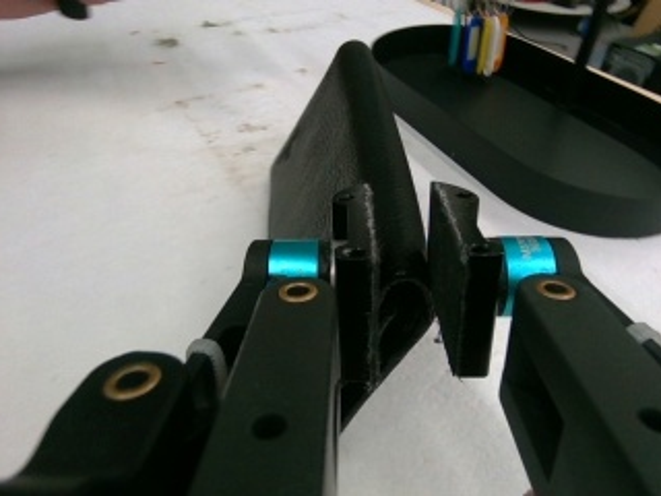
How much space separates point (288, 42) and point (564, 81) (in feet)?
0.922

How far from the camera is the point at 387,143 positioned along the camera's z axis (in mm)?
164

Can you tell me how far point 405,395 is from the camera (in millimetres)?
179

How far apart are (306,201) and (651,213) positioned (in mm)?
190

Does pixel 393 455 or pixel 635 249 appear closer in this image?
pixel 393 455

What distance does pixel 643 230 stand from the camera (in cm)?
24.2

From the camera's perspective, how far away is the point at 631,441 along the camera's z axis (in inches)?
1.76

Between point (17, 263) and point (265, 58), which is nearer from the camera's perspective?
point (17, 263)

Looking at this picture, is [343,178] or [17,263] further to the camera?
[17,263]

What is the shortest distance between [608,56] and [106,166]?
1687mm

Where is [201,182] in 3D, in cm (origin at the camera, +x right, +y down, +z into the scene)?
(-8.1, -4.1, 29.1)

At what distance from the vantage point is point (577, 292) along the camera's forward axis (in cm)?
7.3

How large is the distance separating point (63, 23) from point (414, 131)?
44.6 cm

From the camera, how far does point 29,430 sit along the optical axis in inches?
6.81

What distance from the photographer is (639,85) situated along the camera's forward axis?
53.72 inches

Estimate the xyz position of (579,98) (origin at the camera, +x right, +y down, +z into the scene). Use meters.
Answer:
(0.209, -0.126, 0.359)

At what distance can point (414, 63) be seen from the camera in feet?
1.422

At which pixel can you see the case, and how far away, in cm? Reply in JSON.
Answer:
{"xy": [358, 156], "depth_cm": 16.0}
